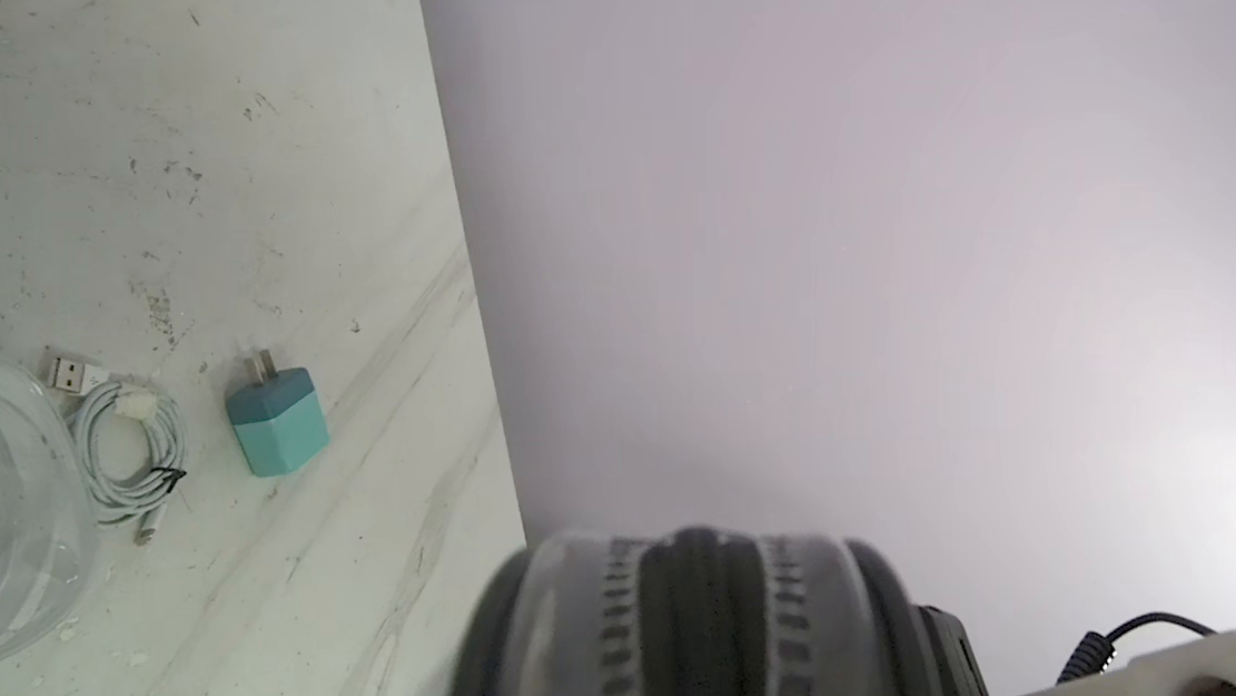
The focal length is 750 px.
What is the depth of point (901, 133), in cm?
71.3
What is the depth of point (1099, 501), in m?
0.730
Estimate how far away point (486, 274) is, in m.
0.787
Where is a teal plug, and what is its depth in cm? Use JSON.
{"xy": [279, 424], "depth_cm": 41.0}
